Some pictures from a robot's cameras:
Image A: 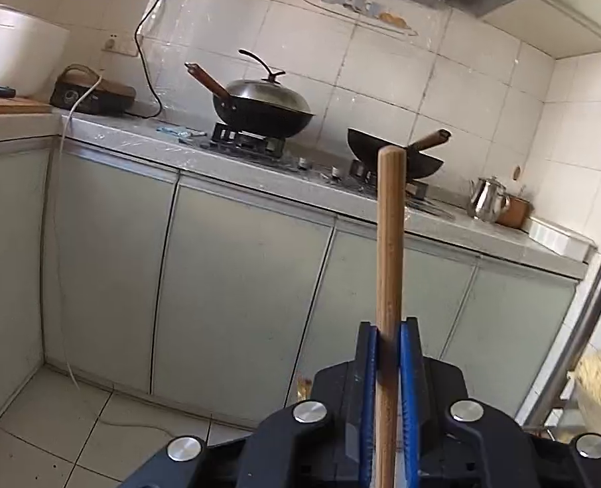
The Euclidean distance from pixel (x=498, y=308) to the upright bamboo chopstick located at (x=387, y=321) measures 106.6cm.
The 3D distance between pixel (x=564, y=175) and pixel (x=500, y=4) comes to 65.8cm.
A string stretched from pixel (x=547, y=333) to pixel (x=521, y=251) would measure 31.6cm.
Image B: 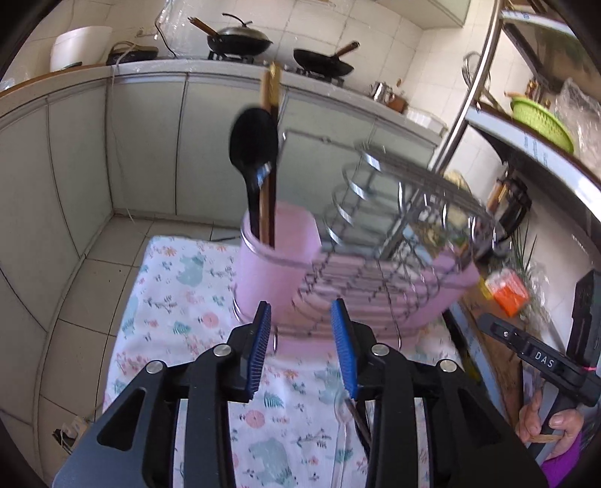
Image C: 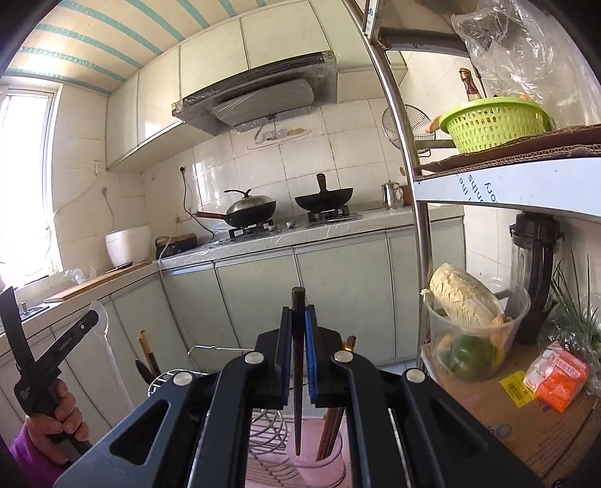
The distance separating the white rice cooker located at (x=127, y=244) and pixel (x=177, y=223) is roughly 59.2cm.
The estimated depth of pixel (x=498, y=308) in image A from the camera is 103.4cm.
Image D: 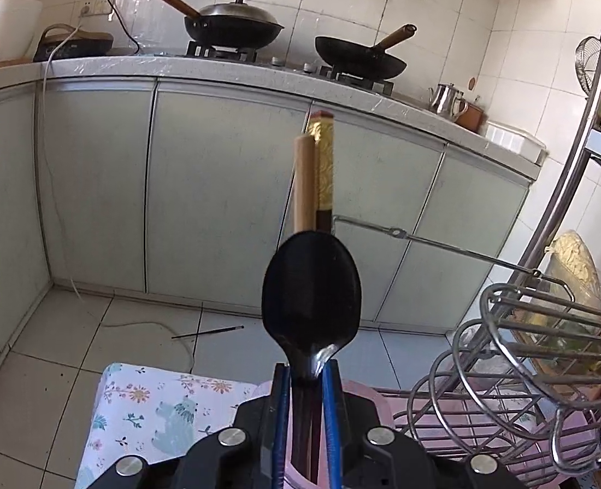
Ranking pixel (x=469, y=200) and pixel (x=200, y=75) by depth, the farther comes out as pixel (x=469, y=200).
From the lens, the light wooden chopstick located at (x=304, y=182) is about 11.5cm away.
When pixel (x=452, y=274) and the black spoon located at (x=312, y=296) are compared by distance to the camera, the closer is the black spoon located at (x=312, y=296).
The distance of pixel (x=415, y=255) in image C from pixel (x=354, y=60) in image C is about 102.6cm.
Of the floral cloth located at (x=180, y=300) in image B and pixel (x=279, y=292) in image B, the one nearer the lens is pixel (x=279, y=292) in image B.
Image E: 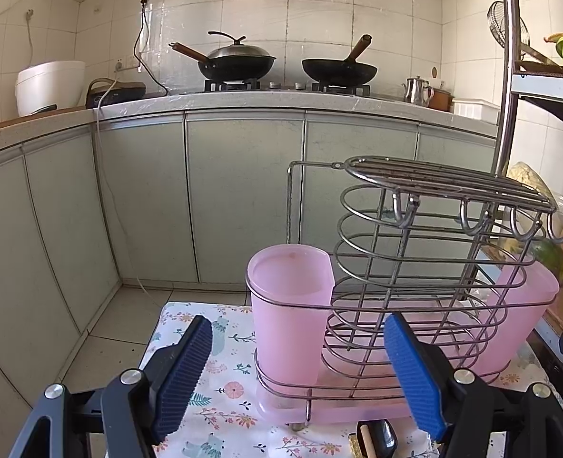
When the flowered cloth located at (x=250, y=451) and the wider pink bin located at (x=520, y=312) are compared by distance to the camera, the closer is the wider pink bin.
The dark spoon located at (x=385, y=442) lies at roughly 20.1cm from the camera.
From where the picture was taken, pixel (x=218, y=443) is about 21.7cm away.
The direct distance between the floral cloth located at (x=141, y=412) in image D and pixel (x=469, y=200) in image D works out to 100.4cm.
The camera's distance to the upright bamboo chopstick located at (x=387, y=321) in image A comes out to 11.8cm.
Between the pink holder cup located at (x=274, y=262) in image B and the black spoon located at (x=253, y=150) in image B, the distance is 7.8cm.
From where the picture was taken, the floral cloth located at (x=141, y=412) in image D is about 25.6cm away.
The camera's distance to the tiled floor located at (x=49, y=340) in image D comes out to 78.0cm.
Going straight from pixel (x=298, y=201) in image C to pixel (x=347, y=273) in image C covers 47.0cm.
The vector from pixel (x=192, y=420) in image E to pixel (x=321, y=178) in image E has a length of 84.4cm.
